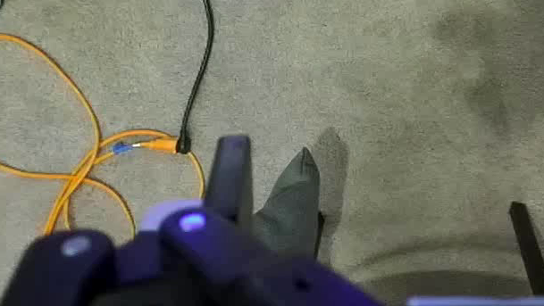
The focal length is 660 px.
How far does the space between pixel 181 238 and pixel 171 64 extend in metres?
1.237

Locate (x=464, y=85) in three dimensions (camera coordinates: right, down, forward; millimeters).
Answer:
(367, -129, 1221)

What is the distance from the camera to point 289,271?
0.316ft

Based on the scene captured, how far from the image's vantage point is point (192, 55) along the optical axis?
131.0cm

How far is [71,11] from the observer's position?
1335 millimetres

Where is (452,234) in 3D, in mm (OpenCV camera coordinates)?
(358, 160, 1294)

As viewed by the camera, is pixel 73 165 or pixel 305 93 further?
pixel 73 165

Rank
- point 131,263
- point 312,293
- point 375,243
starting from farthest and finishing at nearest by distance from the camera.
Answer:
point 375,243, point 131,263, point 312,293

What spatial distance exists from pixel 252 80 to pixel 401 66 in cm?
29.5

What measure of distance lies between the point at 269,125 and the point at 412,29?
33.9 cm

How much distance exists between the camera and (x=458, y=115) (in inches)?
48.68

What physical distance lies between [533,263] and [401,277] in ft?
1.081

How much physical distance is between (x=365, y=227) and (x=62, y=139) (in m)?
0.654

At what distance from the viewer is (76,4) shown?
1331 mm

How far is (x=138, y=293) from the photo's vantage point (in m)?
0.115

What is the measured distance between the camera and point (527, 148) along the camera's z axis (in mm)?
1226

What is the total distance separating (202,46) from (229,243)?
1.219 meters

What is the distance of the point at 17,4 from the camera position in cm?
135.4

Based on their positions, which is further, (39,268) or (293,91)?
(293,91)

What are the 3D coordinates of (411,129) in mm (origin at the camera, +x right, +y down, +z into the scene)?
(272, -46, 1261)

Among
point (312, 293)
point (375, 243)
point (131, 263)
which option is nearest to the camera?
point (312, 293)

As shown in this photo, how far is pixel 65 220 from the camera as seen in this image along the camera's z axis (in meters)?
1.438

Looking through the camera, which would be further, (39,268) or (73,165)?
(73,165)
